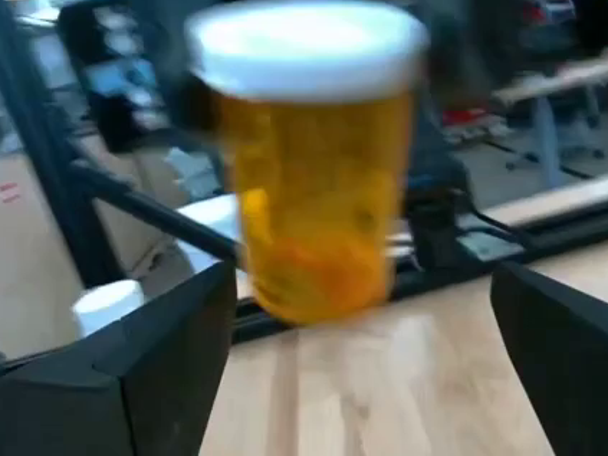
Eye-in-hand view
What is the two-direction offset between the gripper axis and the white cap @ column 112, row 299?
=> 0.174 m left / 0.148 m down.
